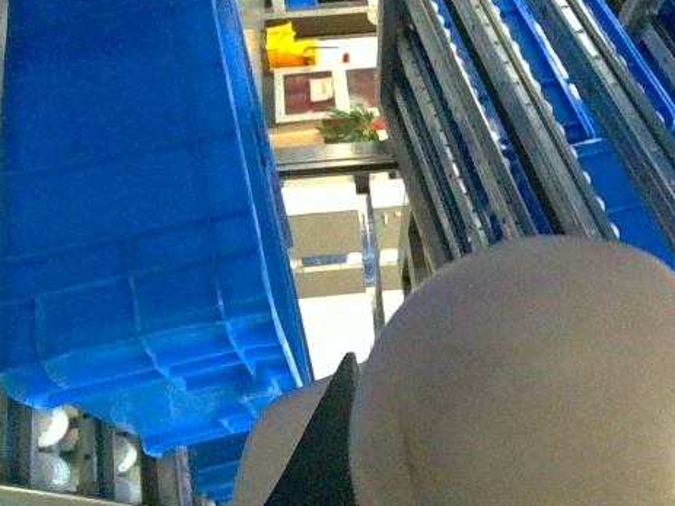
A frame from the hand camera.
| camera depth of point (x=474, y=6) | 78.5 cm |
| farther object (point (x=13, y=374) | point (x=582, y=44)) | Point (x=582, y=44) |
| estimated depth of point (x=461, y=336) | 6.9 cm |
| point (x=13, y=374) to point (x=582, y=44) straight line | 55.9 cm |
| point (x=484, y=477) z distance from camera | 6.4 cm |
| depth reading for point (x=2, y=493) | 30.6 cm |
